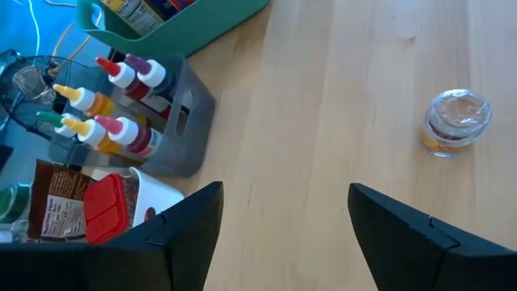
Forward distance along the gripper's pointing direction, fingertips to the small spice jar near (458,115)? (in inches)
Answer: Close to 3.7 inches.
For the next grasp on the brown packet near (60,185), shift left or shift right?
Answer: Confirmed: left.
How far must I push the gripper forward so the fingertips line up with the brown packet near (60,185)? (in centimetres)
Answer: Around 14.5 centimetres to go.
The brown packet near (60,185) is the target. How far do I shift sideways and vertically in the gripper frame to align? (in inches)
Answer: Move the gripper 8.7 inches to the left and 2.9 inches down.
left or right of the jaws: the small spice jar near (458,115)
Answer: Right, that's it.
